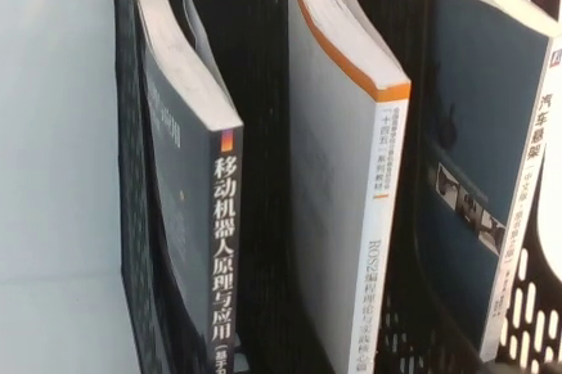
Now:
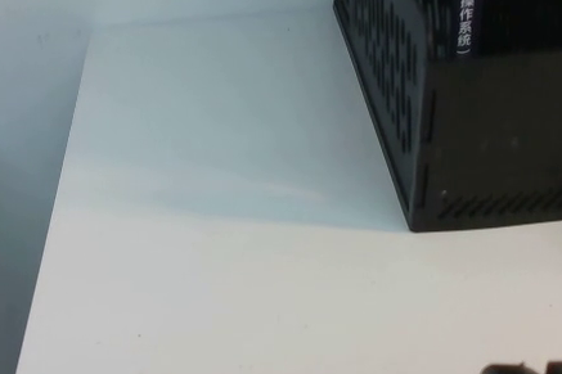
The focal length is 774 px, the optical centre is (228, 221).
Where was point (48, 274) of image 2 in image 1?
out of view
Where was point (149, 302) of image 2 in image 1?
out of view
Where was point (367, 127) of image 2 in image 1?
out of view
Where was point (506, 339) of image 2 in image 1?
out of view
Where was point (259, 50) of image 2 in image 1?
[48, 330]
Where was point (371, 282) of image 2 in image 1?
out of view
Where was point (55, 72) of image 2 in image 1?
out of view
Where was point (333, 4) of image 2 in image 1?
[123, 270]
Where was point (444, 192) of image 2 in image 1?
out of view
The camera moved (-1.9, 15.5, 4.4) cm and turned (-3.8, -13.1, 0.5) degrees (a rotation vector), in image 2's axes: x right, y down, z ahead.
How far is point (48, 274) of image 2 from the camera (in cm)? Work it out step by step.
Same point in image 1: out of view, so can't triangulate
Depth by eye: about 35.8 cm
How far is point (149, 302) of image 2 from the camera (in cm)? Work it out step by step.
Same point in image 1: out of view, so can't triangulate
Depth by eye: about 33.4 cm
